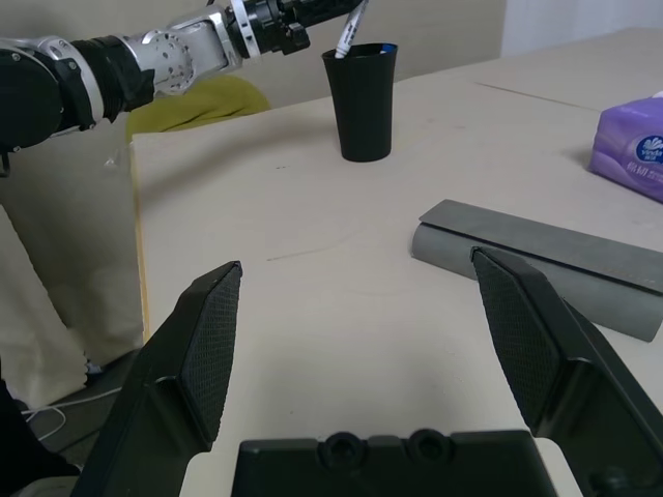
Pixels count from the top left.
**Along the viewing direction, how far away is point (189,401) (cm)?**
around 8.3 cm

**Along the viewing direction, how far away is point (629,169) (cm)?**
around 36.4 cm

**Along the viewing direction, how far away is point (405,51) (cm)?**
around 130.5 cm

